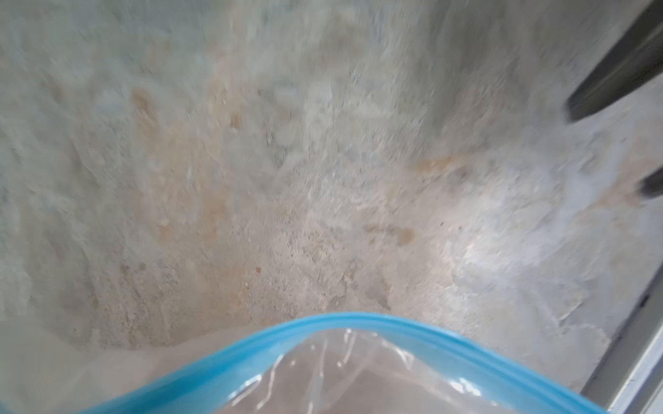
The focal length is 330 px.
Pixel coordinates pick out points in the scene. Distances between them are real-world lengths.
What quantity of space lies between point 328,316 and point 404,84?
0.136 m

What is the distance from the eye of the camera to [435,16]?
0.201 m

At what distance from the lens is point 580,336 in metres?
0.208

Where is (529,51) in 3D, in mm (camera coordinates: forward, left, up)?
(202, -104, 75)

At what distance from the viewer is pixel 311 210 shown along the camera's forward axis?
20.2 centimetres

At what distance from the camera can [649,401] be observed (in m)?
0.206

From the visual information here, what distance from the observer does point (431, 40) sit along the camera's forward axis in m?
0.201

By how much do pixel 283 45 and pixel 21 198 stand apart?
7.69 inches

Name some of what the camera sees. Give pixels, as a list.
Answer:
- blue zip strip [152,413]

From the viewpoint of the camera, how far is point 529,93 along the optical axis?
0.203 metres

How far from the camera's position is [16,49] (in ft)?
0.638

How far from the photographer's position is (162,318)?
202 mm

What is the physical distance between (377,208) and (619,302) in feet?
0.492

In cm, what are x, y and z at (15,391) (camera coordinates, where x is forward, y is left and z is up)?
(20.1, 23.6, -12.8)

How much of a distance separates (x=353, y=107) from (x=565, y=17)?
115mm
